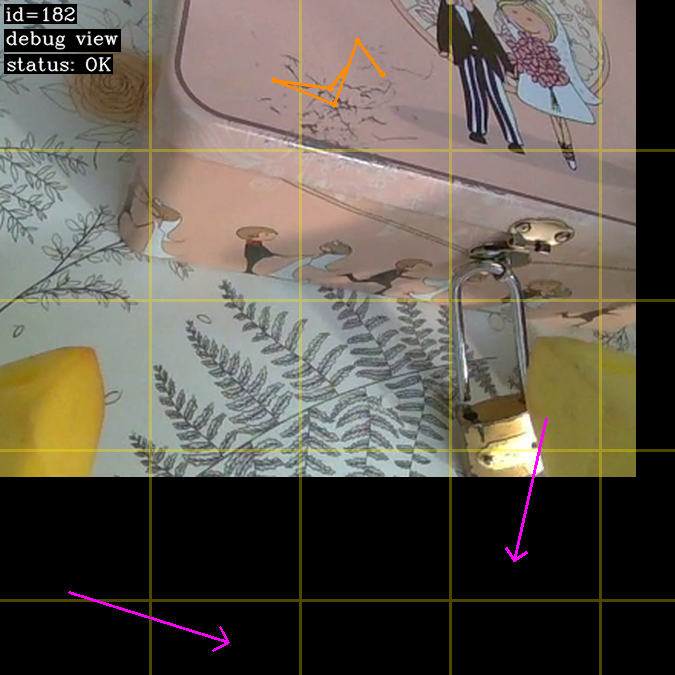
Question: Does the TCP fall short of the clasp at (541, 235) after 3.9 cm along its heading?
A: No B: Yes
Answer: B

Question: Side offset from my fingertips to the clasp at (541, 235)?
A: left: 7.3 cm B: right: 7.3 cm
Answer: B

